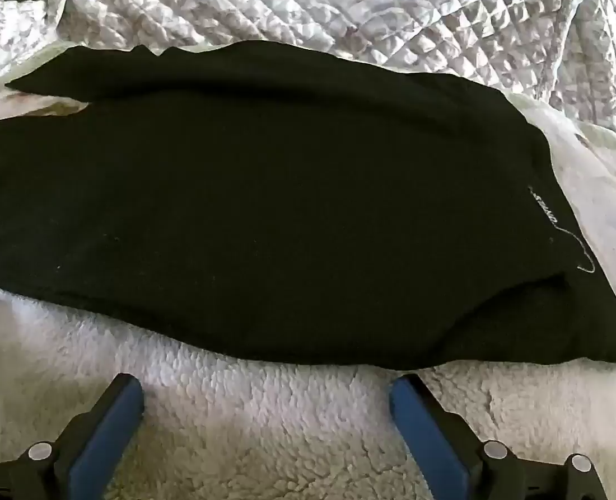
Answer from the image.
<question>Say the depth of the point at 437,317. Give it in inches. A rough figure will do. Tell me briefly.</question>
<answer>The depth of the point at 437,317 is 5 inches.</answer>
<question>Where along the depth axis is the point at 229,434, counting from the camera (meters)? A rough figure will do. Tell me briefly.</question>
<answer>Looking through the camera, the point at 229,434 is about 0.09 meters away.</answer>
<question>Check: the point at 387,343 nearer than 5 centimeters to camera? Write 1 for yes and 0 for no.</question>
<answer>0</answer>
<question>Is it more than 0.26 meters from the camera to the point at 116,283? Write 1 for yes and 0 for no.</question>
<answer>0</answer>
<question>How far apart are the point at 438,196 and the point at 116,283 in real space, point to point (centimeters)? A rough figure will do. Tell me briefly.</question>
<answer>The distance separating the point at 438,196 and the point at 116,283 is roughly 16 centimeters.</answer>
